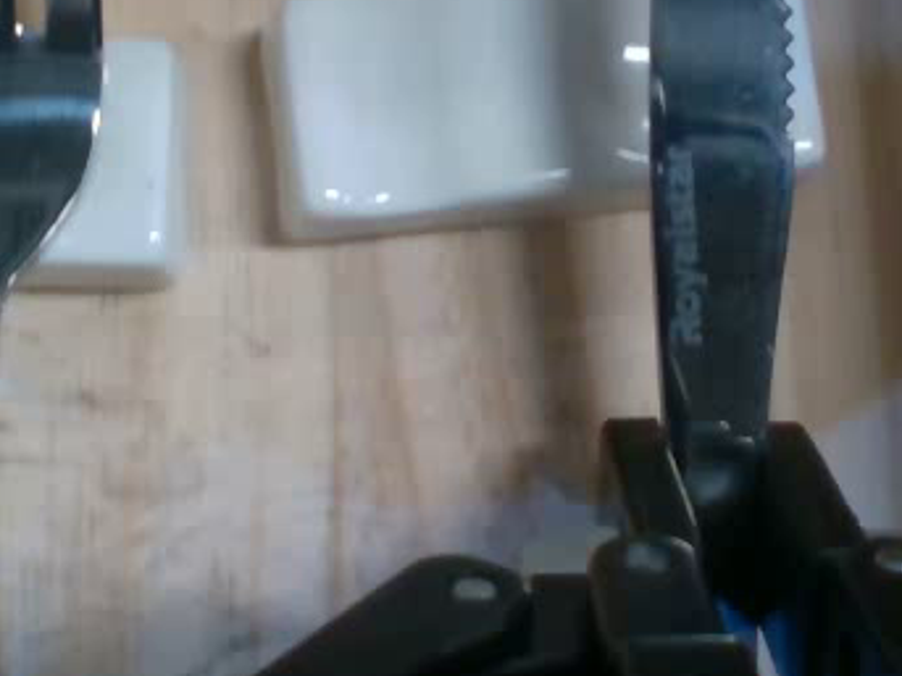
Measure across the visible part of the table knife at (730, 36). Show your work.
Actual span ≈ 1.5 cm
Endpoints: (650, 36), (790, 36)
Span in pixels = 790 − 650 = 140 px
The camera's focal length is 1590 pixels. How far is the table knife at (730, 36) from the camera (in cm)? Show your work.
Depth = focal length × actual span ÷ span in pixels = 1590 × 1.5 ÷ 140 = 17.0 cm
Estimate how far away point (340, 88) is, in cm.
21.6
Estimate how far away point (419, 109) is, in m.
0.217
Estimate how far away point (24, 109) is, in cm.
20.5
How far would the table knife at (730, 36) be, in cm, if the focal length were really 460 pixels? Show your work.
Depth = focal length × actual span ÷ span in pixels = 460 × 1.5 ÷ 140 = 4.9 cm
